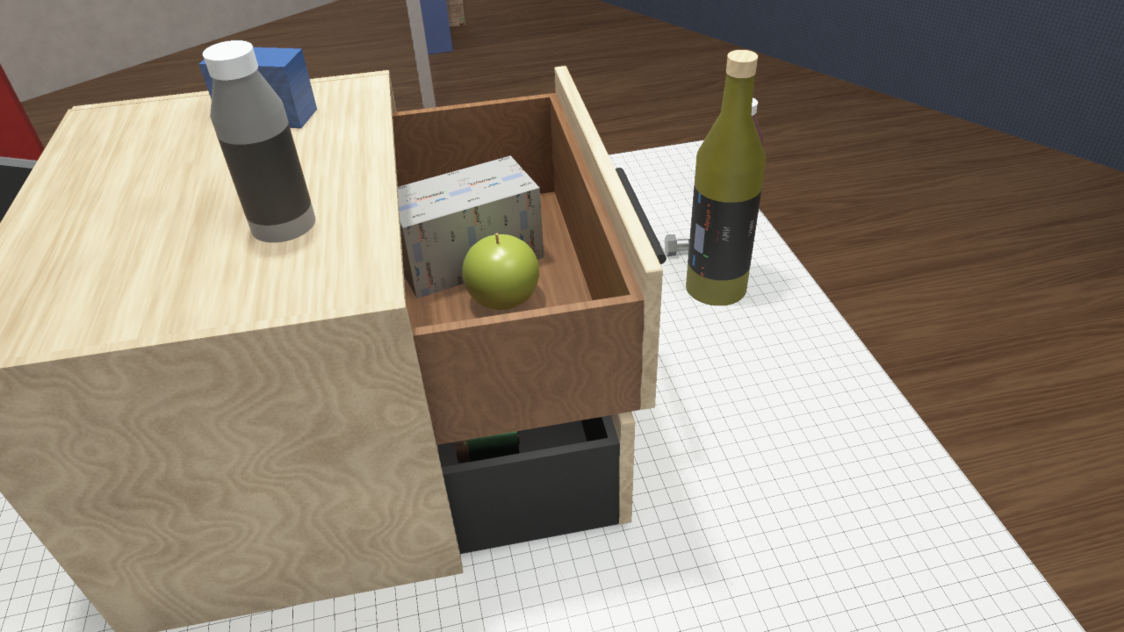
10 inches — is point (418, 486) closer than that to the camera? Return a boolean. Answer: False
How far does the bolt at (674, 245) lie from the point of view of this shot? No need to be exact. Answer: 41 inches.
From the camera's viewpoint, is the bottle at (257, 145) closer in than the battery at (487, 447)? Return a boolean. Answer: True
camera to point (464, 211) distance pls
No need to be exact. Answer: 28 inches.
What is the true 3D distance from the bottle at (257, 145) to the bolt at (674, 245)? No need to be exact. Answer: 25 inches.
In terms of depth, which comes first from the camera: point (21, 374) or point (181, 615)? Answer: Point (21, 374).
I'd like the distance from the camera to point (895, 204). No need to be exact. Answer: 105 inches.
